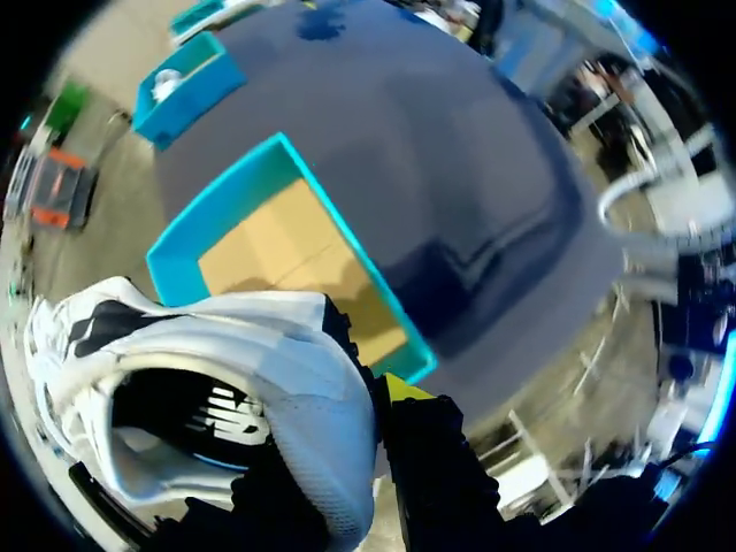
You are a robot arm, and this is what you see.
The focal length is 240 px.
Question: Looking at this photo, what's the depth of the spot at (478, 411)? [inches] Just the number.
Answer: 15.7

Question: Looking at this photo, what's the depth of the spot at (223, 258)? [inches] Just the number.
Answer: 16.3

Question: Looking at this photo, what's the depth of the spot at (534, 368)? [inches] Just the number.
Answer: 15.6

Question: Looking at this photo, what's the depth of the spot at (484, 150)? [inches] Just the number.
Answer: 16.2

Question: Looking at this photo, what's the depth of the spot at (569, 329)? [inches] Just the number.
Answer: 15.6

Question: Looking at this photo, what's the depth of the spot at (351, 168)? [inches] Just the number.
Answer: 16.4

